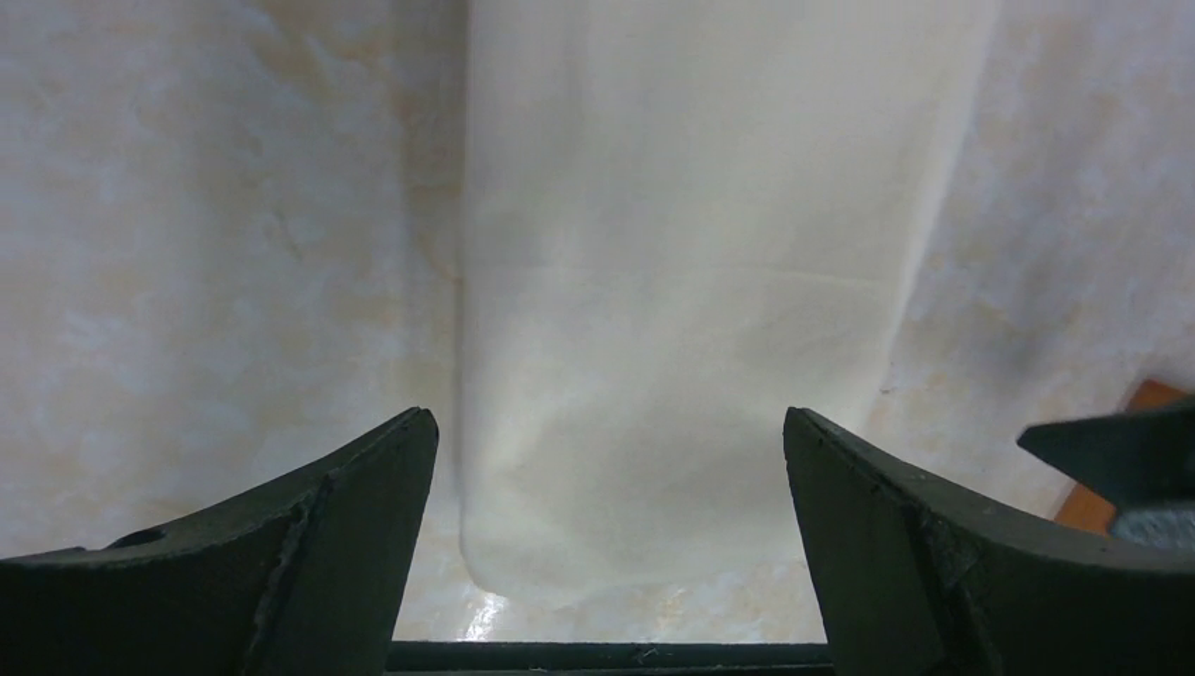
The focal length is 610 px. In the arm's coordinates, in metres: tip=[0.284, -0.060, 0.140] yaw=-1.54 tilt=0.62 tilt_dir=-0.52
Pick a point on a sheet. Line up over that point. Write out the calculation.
Sheet: pixel (692, 283)
Where the gripper would land: (503, 289)
Offset right in the image ≈ 0.086 m
Offset up in the image ≈ -0.004 m
Image right, in the arm's axes = (cos(yaw), sin(yaw)) = (cos(-1.54), sin(-1.54)) = (0.031, -1.000)
Image up, in the arm's axes = (-sin(yaw), cos(yaw)) = (1.000, 0.031)
Move = offset right · image right + offset up · image up = 0.086 · (0.031, -1.000) + (-0.004) · (1.000, 0.031) = (-0.001, -0.086) m
New position = tip + move = (0.284, -0.060) + (-0.001, -0.086) = (0.283, -0.146) m
Distance to move = √((-0.001)² + (-0.086)²) = 0.086 m
Lined up before the move (within 0.02 m)? 0.086 ≥ 0.02, so no
